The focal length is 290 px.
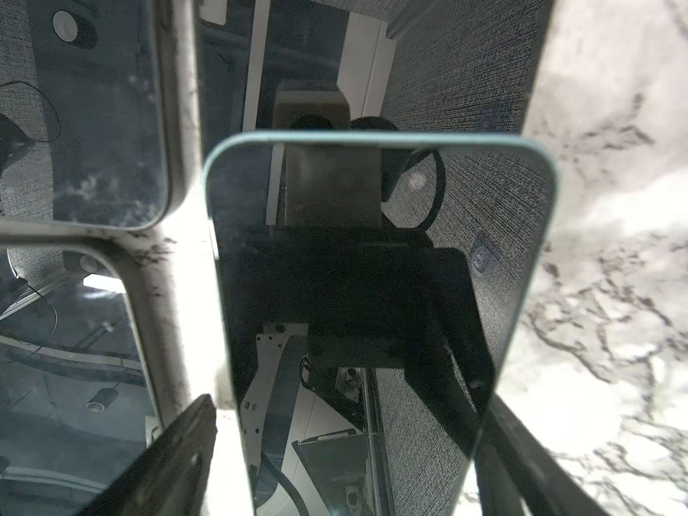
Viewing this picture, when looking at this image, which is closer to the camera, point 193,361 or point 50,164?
point 50,164

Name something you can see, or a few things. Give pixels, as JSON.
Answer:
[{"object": "phone", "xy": [370, 214]}]

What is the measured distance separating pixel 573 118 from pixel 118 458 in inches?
6.46

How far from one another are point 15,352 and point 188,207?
2.71 inches

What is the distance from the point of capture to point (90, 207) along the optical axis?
0.067 metres

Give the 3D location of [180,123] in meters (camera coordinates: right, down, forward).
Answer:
(-0.041, -0.031, 0.068)

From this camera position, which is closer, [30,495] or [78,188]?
[78,188]

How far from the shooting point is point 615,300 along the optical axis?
0.090m

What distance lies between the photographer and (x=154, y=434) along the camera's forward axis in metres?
0.096

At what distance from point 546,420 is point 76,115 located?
0.521 feet

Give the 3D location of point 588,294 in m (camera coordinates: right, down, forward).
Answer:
(0.070, 0.010, 0.089)

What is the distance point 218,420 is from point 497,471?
0.290 feet

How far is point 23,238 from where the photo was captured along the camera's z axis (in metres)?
0.071

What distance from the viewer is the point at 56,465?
0.096 metres

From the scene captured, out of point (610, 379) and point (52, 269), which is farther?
point (610, 379)

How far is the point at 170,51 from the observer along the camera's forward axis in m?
0.061

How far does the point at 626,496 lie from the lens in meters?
0.119

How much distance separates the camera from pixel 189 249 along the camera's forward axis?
0.259ft
